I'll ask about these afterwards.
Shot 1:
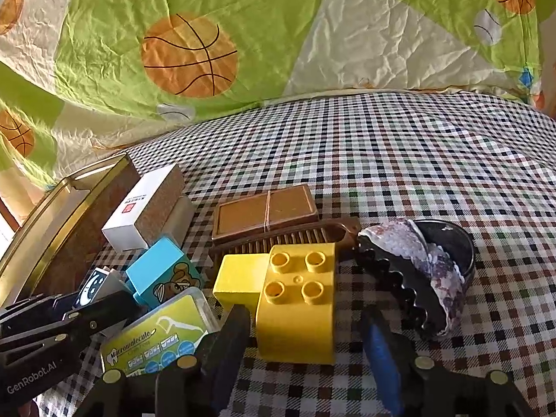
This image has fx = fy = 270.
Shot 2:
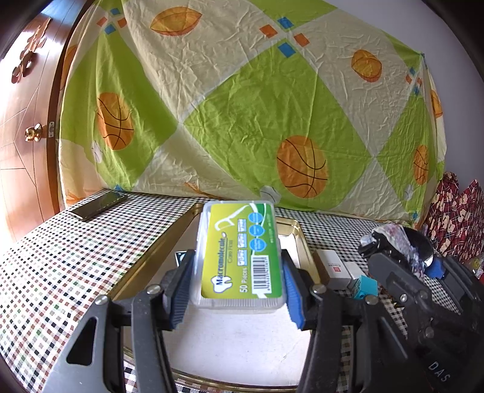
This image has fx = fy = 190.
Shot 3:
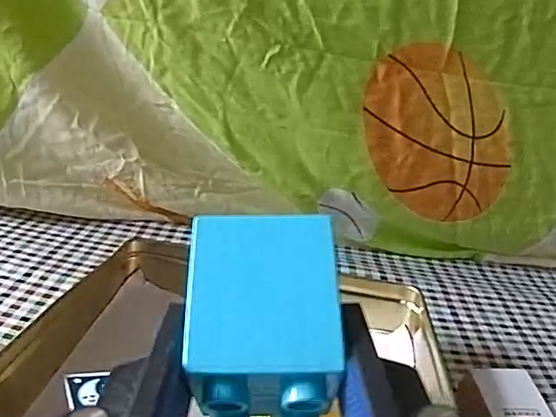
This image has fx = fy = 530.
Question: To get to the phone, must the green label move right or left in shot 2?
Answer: left

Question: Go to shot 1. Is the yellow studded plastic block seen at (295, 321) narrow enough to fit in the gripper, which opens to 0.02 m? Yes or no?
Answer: no

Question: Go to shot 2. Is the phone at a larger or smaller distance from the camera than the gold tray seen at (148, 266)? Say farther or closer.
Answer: farther

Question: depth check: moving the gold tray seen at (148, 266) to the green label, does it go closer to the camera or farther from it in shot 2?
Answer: closer

